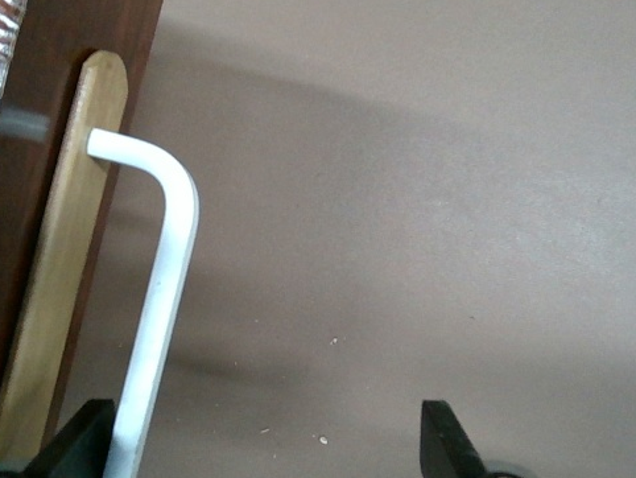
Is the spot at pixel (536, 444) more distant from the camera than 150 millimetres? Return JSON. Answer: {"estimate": true}
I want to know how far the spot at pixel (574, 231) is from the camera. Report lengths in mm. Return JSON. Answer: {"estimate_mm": 283}
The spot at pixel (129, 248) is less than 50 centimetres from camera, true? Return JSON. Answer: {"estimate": true}
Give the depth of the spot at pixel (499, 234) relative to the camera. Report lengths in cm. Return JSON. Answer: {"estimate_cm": 28.2}
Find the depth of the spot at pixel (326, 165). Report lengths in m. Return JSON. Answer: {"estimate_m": 0.280}
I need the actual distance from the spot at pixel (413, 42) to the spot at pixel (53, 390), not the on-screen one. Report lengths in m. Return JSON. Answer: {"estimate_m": 0.242}
